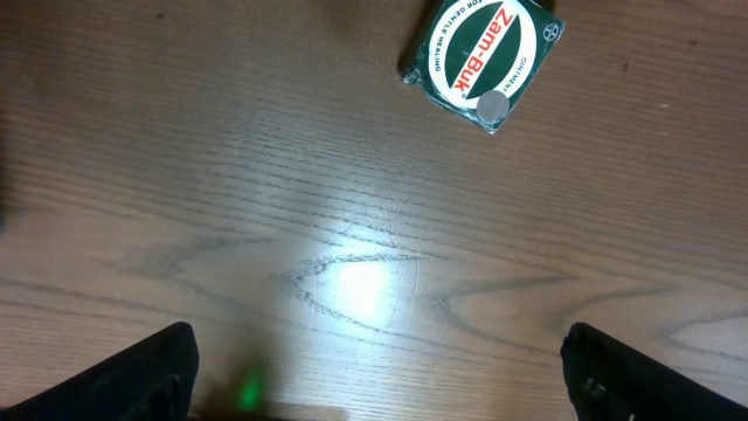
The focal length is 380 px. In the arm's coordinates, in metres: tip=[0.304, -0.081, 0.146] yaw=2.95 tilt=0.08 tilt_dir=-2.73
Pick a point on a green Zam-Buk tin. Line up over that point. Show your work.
Green Zam-Buk tin: pixel (486, 40)
Spot straight below the gripper: (360, 163)
Gap right in the picture ~ 0.062 m
Gap up in the picture ~ 0.072 m
Picture right, in the arm's axes = (cos(yaw), sin(yaw)) = (cos(2.95), sin(2.95)) = (-0.982, 0.190)
Picture up, in the arm's axes = (-sin(yaw), cos(yaw)) = (-0.190, -0.982)
Move = gap right * picture right + gap up * picture up = 0.062 * (-0.982, 0.190) + 0.072 * (-0.190, -0.982) = (-0.075, -0.059) m
Target = tip + move = (0.304, -0.081) + (-0.075, -0.059) = (0.229, -0.140) m
Distance to move = sqrt((-0.075)**2 + (-0.059)**2) = 0.095 m
Lined up before moving (within 0.02 m)? 0.095 >= 0.02, so no
